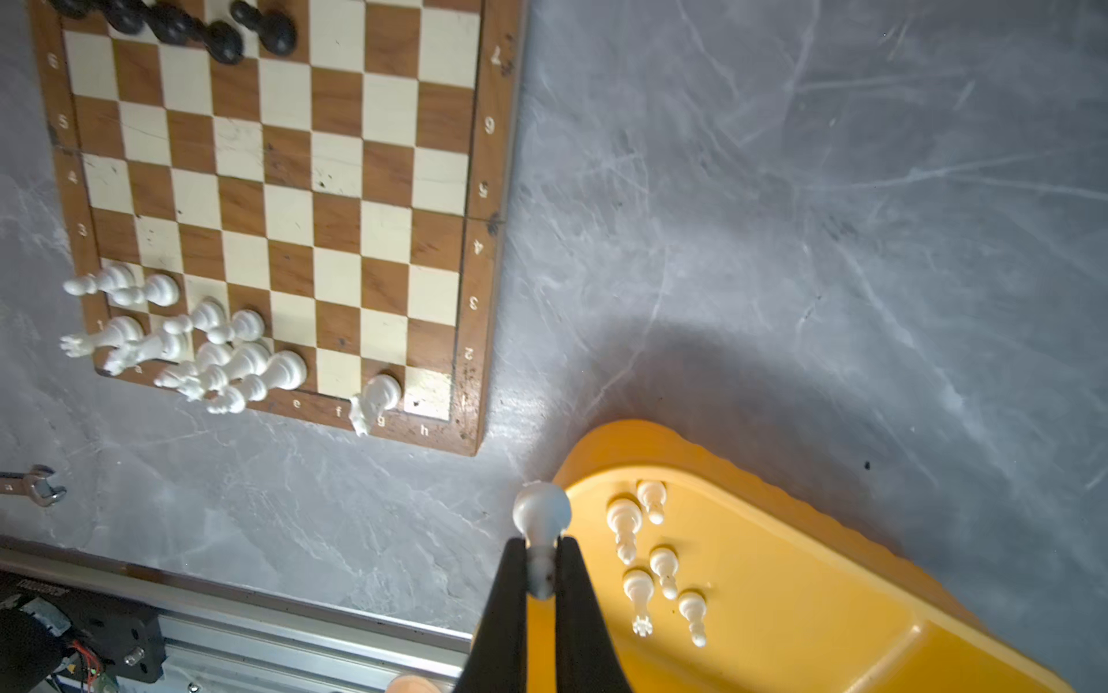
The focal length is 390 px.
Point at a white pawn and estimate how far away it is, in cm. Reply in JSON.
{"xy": [378, 398], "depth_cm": 19.8}
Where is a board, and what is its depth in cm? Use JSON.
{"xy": [302, 181], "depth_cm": 18.9}
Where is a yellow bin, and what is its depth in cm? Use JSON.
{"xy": [828, 614], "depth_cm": 22.5}
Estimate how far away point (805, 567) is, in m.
0.219
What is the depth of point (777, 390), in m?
0.200
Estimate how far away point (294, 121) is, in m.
0.182
